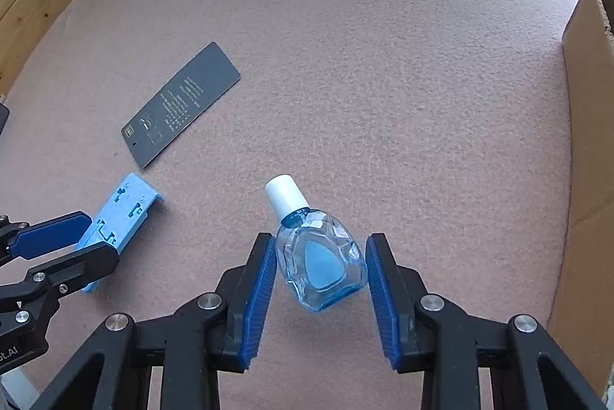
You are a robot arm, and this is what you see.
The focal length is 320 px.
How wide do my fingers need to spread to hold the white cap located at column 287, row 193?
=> Roughly 1.3 cm
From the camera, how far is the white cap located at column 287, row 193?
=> Roughly 13.0 cm
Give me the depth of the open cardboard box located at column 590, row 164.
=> Roughly 11.5 cm
